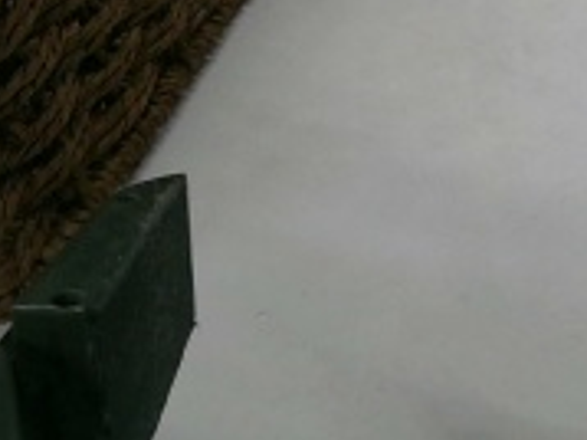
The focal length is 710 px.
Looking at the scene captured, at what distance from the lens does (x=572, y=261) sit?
5.81 inches

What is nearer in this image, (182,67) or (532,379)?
(532,379)

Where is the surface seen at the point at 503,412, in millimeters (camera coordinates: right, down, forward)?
(38, 35, 129)

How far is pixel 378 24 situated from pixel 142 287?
0.487 feet

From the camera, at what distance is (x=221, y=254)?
15.9 cm

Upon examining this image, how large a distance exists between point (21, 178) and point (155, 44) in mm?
52

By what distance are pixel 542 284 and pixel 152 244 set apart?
0.301 ft

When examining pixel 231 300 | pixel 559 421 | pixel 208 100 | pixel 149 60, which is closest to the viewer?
pixel 559 421

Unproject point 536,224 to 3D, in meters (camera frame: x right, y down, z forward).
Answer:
(0.054, 0.001, 0.154)

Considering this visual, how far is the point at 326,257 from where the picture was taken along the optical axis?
15.5 cm

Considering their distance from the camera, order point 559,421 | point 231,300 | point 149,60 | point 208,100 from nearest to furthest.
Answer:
point 559,421 → point 231,300 → point 149,60 → point 208,100

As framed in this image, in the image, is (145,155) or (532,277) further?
(145,155)

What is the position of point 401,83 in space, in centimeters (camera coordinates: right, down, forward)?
(2.9, -3.7, 18.9)

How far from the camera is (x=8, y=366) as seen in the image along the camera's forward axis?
0.223 ft

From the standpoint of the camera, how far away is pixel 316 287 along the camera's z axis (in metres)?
0.150

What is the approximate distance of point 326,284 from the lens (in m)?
0.151

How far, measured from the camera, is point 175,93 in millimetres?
181

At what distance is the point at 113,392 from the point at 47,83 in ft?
0.283

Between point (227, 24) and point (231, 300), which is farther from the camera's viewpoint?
point (227, 24)

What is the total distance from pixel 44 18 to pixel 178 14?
5.0 centimetres

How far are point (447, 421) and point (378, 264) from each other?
37mm

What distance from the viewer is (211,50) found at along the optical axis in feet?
0.638

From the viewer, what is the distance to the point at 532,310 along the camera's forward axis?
141mm
